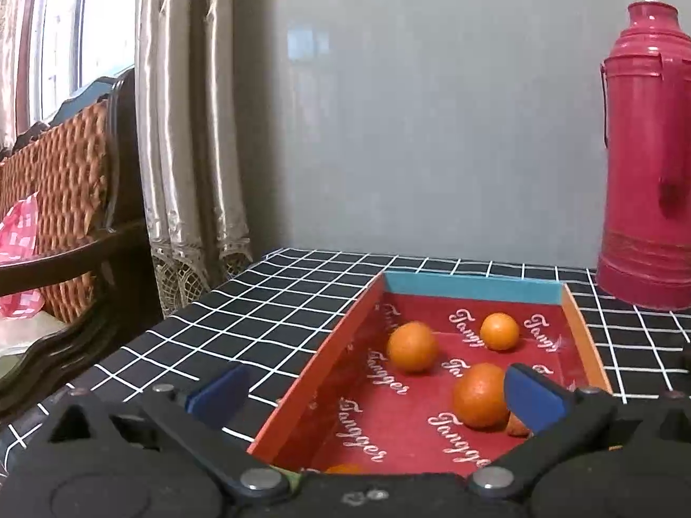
the small orange @ (x=413, y=347) grip opening (cm) = 3.8
the small orange @ (x=413, y=347) depth (from camera) (cm) = 28.9
the box z distance from camera (cm) = 25.4
